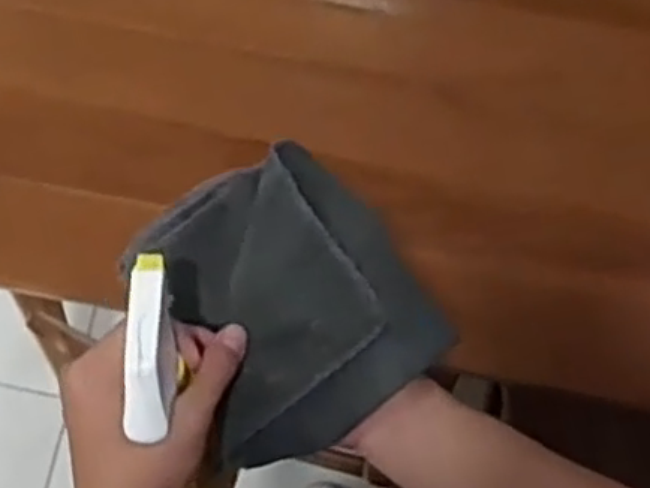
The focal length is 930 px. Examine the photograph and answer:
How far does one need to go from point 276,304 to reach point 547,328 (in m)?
0.37

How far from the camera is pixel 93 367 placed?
0.48 meters

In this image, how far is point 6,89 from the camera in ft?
2.99

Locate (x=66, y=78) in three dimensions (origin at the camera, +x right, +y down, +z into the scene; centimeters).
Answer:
(-25.7, -16.4, 91.3)

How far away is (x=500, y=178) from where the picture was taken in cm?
93.1

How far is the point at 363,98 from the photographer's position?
90.9cm

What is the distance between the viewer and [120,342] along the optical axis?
0.47m

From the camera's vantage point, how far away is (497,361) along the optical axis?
844mm

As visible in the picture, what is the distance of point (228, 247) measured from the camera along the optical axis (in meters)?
0.58

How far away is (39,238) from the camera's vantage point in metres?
0.91

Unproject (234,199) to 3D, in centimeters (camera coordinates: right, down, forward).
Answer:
(-5.7, -2.8, 58.0)

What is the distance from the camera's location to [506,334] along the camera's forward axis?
0.84 meters

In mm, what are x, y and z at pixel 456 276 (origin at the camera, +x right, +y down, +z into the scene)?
(120, 30, 855)
